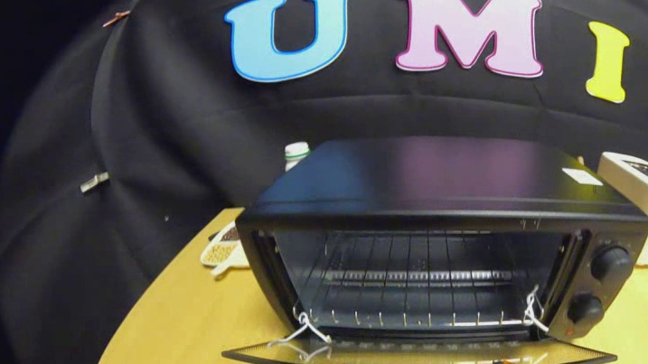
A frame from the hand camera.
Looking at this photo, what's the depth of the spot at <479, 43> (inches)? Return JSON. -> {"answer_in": 22.6}
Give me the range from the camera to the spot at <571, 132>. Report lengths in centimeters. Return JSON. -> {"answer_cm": 58.6}
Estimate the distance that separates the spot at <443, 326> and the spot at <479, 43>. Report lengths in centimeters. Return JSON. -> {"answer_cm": 69.0}
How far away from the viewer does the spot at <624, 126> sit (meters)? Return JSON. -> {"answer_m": 0.527}
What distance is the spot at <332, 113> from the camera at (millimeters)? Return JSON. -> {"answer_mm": 710}
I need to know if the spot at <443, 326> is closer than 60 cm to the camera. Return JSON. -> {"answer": true}
